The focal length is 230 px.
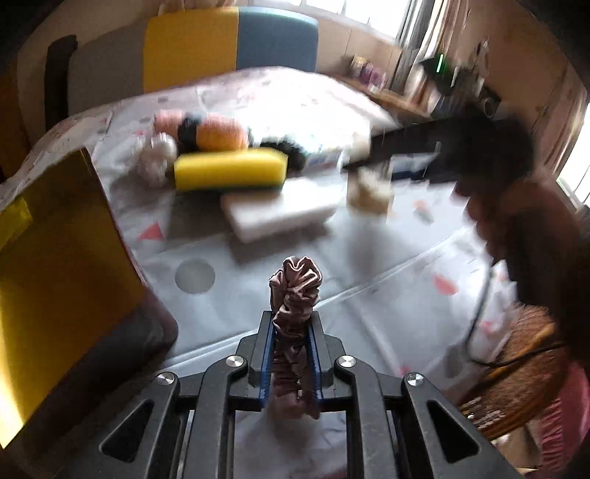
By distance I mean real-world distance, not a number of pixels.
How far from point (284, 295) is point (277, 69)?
820 millimetres

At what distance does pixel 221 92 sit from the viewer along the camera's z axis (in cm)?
48.3

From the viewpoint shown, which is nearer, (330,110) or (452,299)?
(452,299)

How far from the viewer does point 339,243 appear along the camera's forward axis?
0.21m

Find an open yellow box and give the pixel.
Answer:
[62, 258]

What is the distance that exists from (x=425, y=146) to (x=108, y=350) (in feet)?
0.73

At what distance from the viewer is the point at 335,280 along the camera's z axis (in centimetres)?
18.0

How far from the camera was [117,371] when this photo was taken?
90mm

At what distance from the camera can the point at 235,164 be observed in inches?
7.21

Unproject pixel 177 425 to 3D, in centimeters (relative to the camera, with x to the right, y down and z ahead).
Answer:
(-3.6, 5.4, 5.1)

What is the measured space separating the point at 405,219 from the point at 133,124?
1.734 feet

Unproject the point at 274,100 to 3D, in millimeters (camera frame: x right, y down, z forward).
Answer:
(-37, -377, 452)

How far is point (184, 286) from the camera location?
15.2 centimetres

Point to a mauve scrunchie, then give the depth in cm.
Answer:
[295,316], 10.5 cm

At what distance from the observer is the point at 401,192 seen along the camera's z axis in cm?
29.4

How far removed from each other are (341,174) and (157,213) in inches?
9.12

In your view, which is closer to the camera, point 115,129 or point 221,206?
point 221,206

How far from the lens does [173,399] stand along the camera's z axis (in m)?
0.05

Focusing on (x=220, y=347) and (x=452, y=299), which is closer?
(x=220, y=347)
